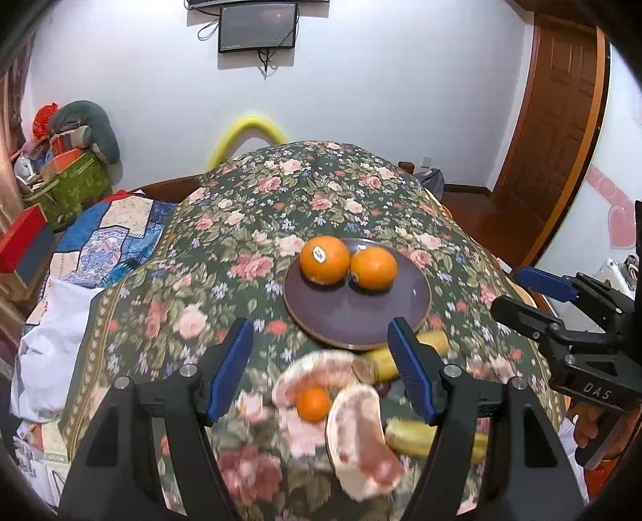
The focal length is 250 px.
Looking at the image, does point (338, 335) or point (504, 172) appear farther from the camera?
point (504, 172)

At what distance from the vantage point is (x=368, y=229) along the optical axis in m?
0.459

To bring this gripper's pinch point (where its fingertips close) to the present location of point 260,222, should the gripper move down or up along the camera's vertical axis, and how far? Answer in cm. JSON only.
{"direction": "up", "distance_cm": 10.0}

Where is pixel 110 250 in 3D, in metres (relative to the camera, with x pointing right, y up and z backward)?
(-0.672, 0.025, -0.569)

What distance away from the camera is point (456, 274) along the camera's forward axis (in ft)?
1.215

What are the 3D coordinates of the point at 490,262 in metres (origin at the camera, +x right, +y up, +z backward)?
(0.341, -0.008, -0.415)

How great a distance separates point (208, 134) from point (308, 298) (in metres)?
1.333

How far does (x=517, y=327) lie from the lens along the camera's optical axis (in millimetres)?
110

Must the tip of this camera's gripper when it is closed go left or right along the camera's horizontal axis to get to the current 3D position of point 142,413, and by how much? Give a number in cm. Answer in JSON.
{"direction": "left", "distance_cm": 5.6}

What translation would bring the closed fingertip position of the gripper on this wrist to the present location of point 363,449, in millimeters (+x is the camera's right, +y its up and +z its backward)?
(35, -124, -27)

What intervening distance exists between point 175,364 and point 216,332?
2.41 inches

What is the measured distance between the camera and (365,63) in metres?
1.090

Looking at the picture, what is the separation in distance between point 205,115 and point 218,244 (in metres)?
1.196

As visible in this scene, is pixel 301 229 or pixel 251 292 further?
pixel 301 229

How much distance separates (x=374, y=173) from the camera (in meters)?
0.613

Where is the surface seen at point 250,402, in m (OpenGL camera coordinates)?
(-0.068, -0.139, -0.202)

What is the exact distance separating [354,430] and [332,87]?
4.965ft

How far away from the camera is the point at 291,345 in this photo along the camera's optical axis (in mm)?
259

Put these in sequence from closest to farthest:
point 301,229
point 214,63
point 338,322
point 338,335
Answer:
point 338,335 → point 338,322 → point 301,229 → point 214,63

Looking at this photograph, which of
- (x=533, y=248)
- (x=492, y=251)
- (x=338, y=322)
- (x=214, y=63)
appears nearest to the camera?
(x=338, y=322)

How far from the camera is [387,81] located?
118.9 centimetres

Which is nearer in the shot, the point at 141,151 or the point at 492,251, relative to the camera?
the point at 141,151

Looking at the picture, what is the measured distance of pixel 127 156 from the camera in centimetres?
108.4

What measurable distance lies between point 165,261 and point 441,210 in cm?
61.8

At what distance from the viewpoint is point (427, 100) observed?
1.310 metres

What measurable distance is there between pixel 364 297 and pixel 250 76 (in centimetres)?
132.9

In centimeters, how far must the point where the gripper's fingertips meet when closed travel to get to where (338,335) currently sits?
14.4
